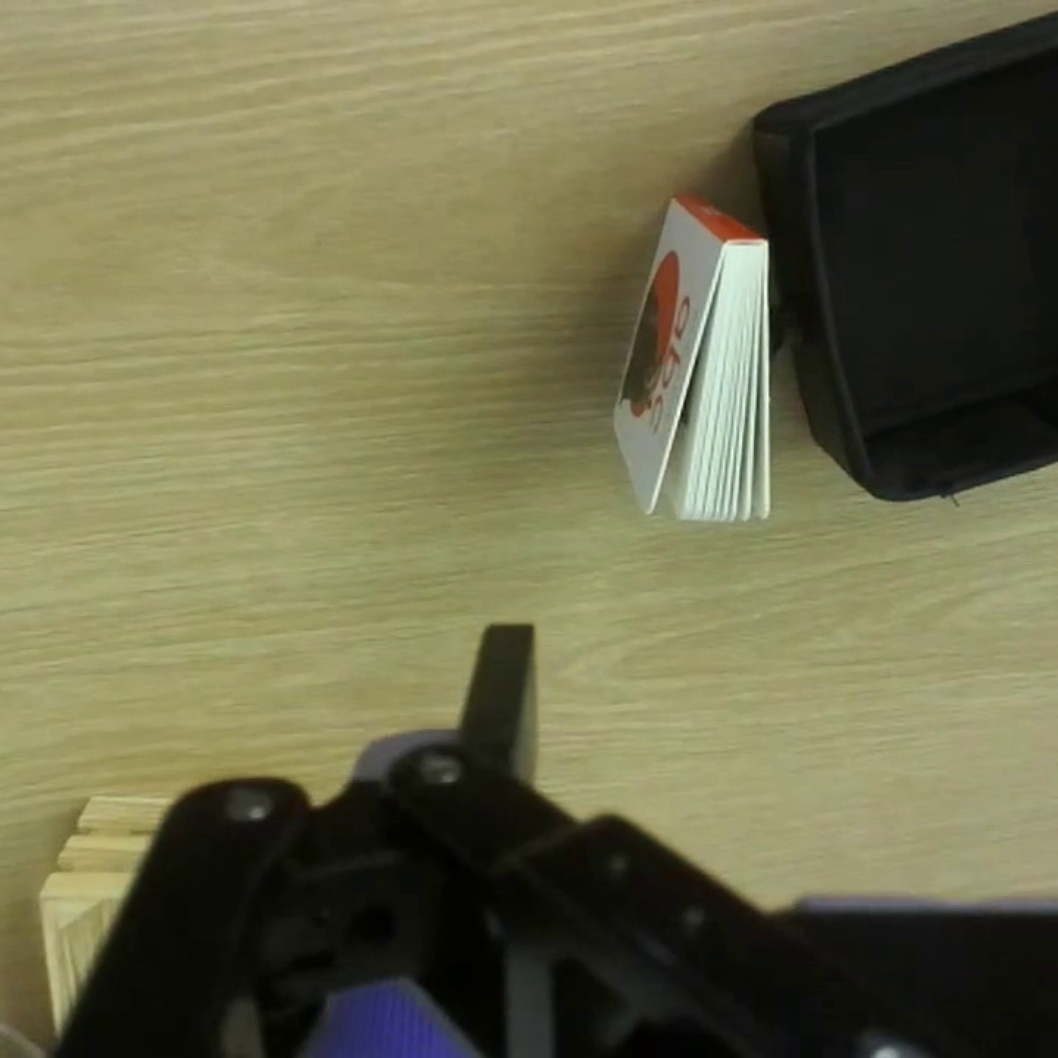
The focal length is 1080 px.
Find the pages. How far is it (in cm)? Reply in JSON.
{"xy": [733, 388], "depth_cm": 33.1}
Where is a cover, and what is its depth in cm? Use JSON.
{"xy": [669, 353], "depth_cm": 34.9}
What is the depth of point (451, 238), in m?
0.393
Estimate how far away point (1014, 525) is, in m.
0.468
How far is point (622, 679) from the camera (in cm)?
47.7
